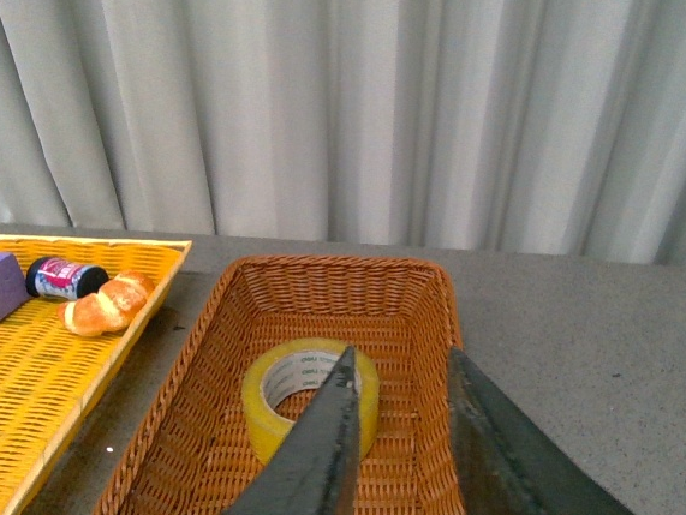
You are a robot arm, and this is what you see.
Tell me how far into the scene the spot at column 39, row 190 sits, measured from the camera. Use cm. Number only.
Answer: 71
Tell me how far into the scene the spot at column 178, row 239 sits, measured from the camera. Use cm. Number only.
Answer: 72
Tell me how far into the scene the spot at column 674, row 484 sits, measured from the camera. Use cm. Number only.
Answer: 37
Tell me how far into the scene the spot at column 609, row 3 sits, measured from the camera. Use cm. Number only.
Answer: 52
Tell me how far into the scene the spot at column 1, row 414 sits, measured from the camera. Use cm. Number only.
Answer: 42
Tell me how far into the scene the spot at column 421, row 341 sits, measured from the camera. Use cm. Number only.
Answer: 48
